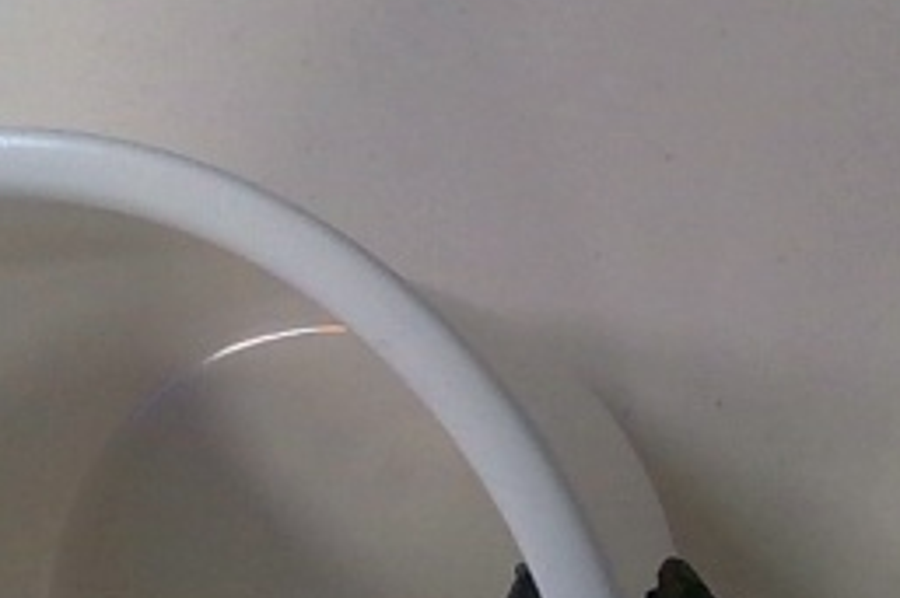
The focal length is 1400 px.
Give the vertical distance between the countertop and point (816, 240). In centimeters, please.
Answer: 0.0 cm
